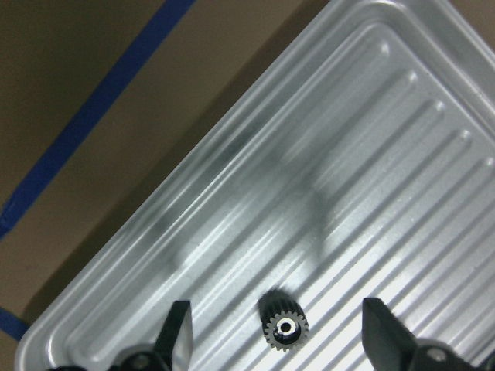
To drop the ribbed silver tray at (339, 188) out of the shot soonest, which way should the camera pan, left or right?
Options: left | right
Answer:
left
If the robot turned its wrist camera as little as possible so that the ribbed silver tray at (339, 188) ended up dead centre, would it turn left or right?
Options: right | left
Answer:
right
